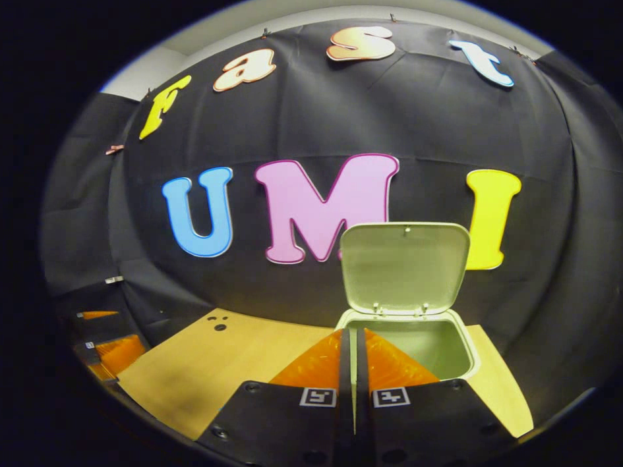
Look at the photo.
distance camera the spot at pixel (494, 371)
A. 0.068 meters
B. 0.035 meters
C. 0.268 meters
D. 0.135 meters
Answer: C
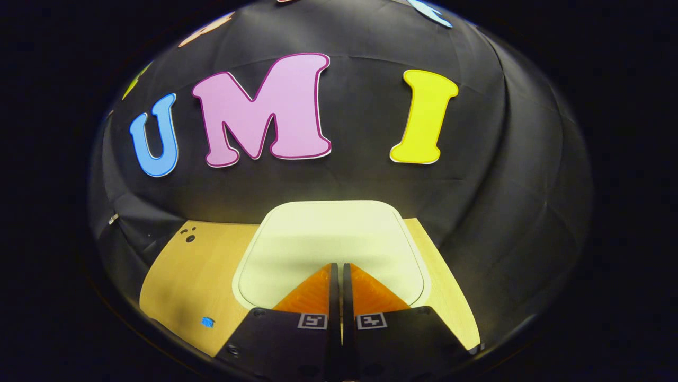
distance camera the spot at pixel (313, 162)
A. 0.410 meters
B. 0.945 meters
C. 0.623 meters
Answer: A
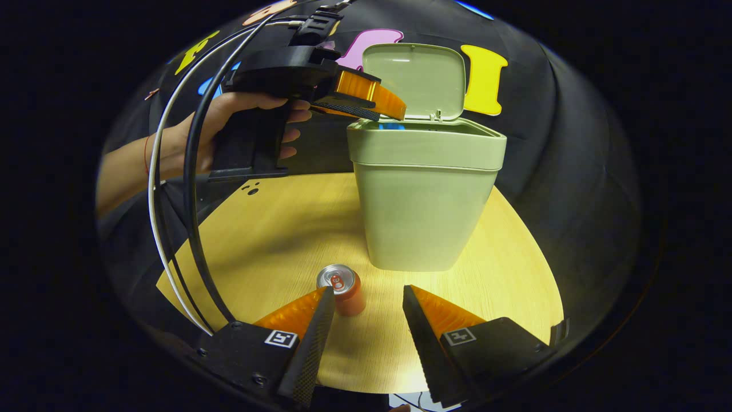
distance camera the spot at pixel (335, 213)
A. 0.502 meters
B. 1.074 meters
Answer: A
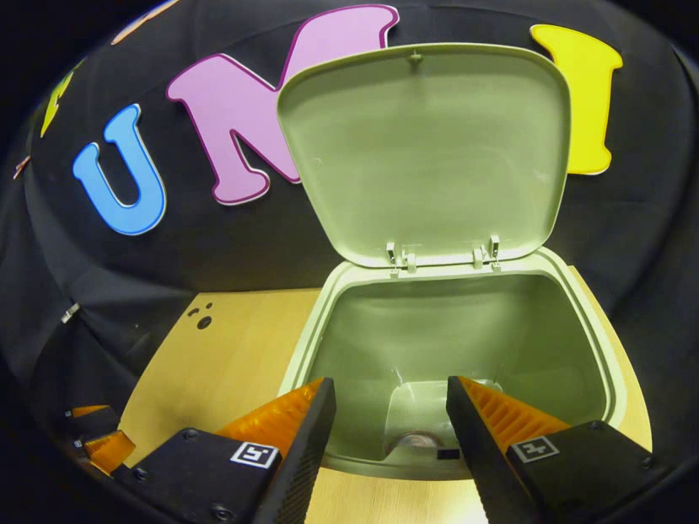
distance camera the spot at pixel (578, 328)
A. 0.180 meters
B. 0.127 meters
C. 0.256 meters
Answer: B
